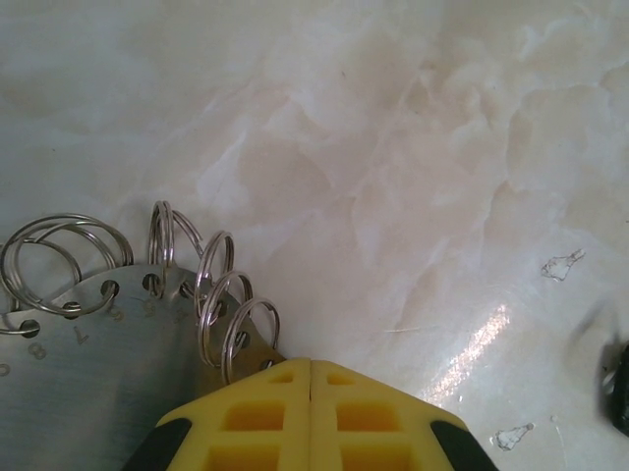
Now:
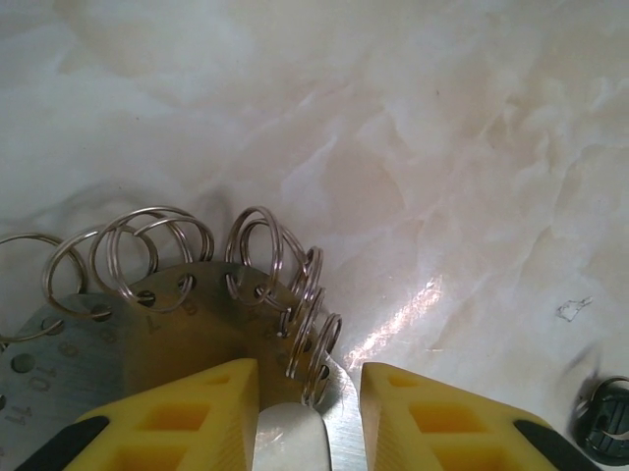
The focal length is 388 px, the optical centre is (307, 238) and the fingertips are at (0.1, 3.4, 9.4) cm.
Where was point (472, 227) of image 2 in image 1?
[412, 194]
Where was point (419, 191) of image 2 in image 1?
[343, 169]
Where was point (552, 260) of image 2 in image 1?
[520, 216]
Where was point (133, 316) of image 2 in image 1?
[61, 328]
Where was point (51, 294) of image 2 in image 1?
out of view
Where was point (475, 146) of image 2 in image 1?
[396, 115]
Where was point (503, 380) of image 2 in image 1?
[495, 357]
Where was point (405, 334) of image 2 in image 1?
[360, 317]
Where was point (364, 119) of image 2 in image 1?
[270, 111]
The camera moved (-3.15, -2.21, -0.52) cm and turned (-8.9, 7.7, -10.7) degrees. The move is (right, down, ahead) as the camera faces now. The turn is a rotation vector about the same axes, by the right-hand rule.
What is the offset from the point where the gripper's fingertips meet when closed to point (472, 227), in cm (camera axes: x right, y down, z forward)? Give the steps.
In image 1: (412, 194)
Lens distortion: small
With the camera's turn undone = (412, 194) rotated by (8.9, -7.7, 10.7) degrees = (372, 149)
Shift in x = 372 - 472 = -100 px
Pixels from centre = 372 - 307 = 65 px
Depth = (focal length × move right - pixels from centre × move ahead) / shift = (388 × (-3.15) - 65 × (-0.52)) / (-100) = (-1222.2 - (-33.8)) / (-100) = -1188.4 / (-100) = 11.9 cm
Right of the camera = (x - centre x) × depth / focal length = (472 - 307) × 11.9 / 388 = 5.1 cm
Down from the camera = (y - centre y) × depth / focal length = (227 - 238) × 11.9 / 388 = -0.3 cm
Offset = (right, down, depth) - fingertips = (5.1, -0.3, 11.9) - (0.1, 3.4, 9.4) = (5.0, -3.7, 2.5) cm
Is that point where the fingertips would close? no
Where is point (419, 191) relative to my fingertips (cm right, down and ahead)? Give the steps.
In image 1: (343, 169)
Lens distortion: small
With the camera's turn undone = (343, 169) rotated by (8.9, -7.7, 10.7) degrees = (310, 109)
Shift in x = 310 - 419 = -109 px
Pixels from centre = 310 - 307 = 3 px
Depth = (focal length × move right - pixels from centre × move ahead) / shift = (388 × (-3.15) - 3 × (-0.52)) / (-109) = (-1222.2 - (-1.56)) / (-109) = -1220.64 / (-109) = 11.2 cm
Right of the camera = (x - centre x) × depth / focal length = (419 - 307) × 11.2 / 388 = 3.2 cm
Down from the camera = (y - centre y) × depth / focal length = (191 - 238) × 11.2 / 388 = -1.4 cm
Offset = (right, down, depth) - fingertips = (3.2, -1.4, 11.2) - (0.1, 3.4, 9.4) = (3.1, -4.8, 1.8) cm
Is that point where the fingertips would close? no
